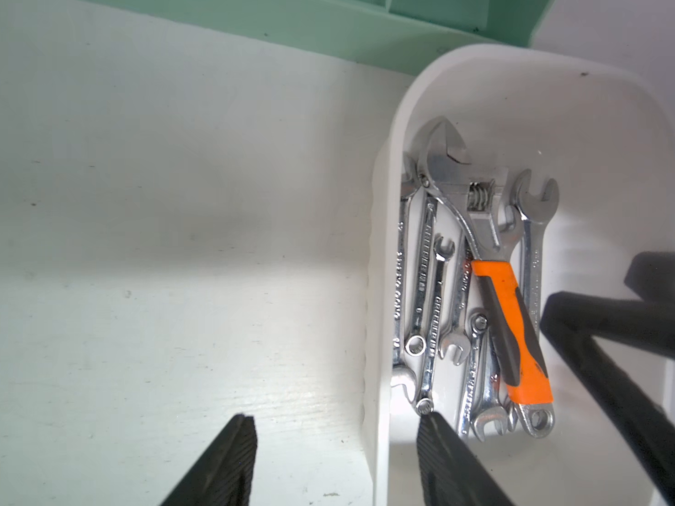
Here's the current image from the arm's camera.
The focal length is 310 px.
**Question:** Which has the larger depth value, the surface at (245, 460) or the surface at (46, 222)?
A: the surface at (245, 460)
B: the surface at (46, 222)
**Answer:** B

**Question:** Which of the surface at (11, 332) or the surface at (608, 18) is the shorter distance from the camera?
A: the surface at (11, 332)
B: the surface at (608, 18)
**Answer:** A

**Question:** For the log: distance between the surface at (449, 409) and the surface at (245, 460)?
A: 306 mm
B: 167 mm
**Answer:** B

